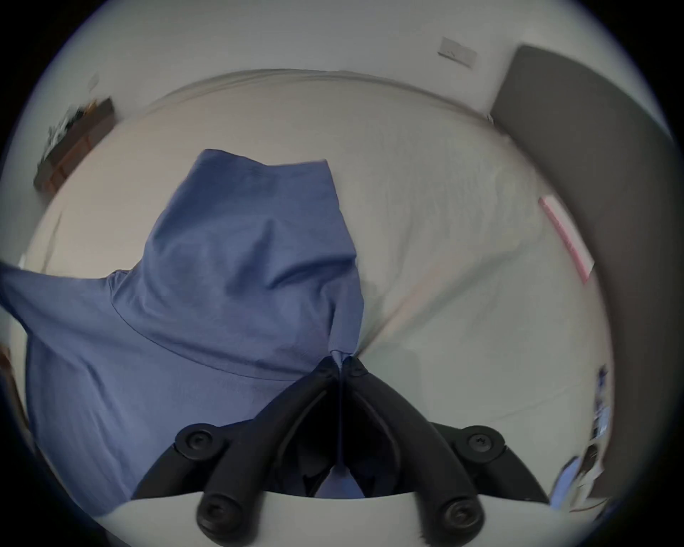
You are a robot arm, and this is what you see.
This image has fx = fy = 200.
Input: Work out how far point (210, 389) is from the camera's viewpoint.
A) 0.158 m B) 0.070 m C) 0.046 m D) 0.105 m
Output: D)
Input: Work out how far point (284, 318) is from the camera's viewpoint.
A) 0.128 m B) 0.088 m C) 0.187 m D) 0.060 m
Output: A)
Input: Work out how far point (270, 260) is from the camera's viewpoint.
A) 0.385 m B) 0.235 m C) 0.629 m D) 0.144 m
Output: D)
Input: Work out how far point (278, 200) is from the camera's viewpoint.
A) 0.123 m B) 0.241 m C) 0.088 m D) 0.172 m
Output: D)
Input: Work out how far point (360, 103) is from the camera's viewpoint.
A) 0.759 m B) 0.346 m
Output: B)
